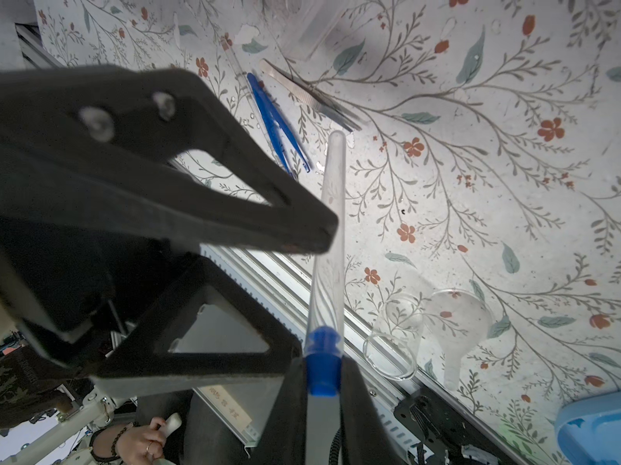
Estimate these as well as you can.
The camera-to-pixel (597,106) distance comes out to 5.8 in.
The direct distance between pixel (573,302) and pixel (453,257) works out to 3.5 in.
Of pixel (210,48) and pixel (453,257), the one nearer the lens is pixel (453,257).
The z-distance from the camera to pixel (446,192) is 8.3 in.
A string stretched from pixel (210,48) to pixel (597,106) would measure 13.0 in.
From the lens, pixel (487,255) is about 8.4 in away.
